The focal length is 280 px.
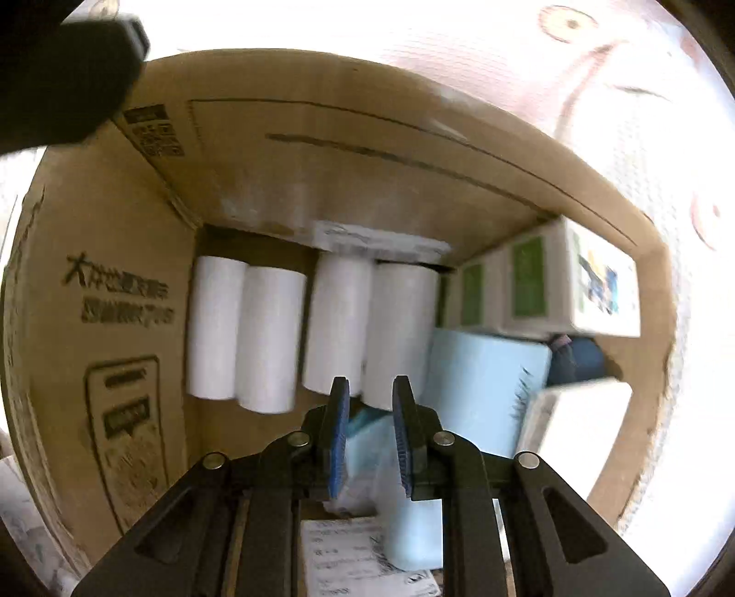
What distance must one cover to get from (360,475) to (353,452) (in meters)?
0.025

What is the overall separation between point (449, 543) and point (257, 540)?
4.0 cm

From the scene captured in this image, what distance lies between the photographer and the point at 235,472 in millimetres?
63

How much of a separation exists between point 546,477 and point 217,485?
0.276 feet

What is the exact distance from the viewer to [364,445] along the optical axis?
205mm

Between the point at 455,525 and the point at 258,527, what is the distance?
0.135 feet

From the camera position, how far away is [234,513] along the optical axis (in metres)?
0.056

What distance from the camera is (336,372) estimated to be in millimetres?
192

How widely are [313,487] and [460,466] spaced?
38 millimetres

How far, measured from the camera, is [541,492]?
0.047m

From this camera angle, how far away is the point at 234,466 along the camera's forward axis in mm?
65

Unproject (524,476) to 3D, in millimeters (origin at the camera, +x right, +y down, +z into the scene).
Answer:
(40, 41, 53)

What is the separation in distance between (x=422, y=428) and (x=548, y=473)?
1.65 inches

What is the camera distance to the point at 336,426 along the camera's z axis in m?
0.085

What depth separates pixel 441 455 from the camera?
0.069 metres

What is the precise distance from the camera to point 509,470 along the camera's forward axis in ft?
0.199

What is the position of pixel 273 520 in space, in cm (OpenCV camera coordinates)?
(-2.0, 4.5, 4.6)

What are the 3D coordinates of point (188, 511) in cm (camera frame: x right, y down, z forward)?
(-4.6, 5.3, 4.9)
